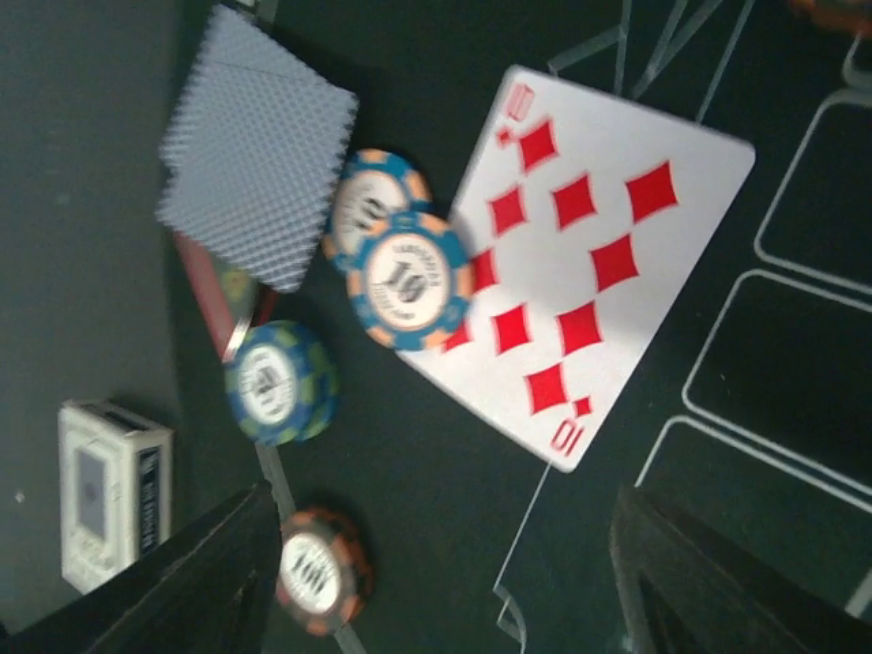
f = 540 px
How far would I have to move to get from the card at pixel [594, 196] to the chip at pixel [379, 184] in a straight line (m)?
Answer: 0.064 meters.
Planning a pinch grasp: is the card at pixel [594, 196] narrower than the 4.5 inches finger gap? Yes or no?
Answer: Yes.
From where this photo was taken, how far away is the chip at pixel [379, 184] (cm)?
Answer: 15.8 centimeters.
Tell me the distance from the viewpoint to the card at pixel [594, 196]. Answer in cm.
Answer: 12.6 centimeters.
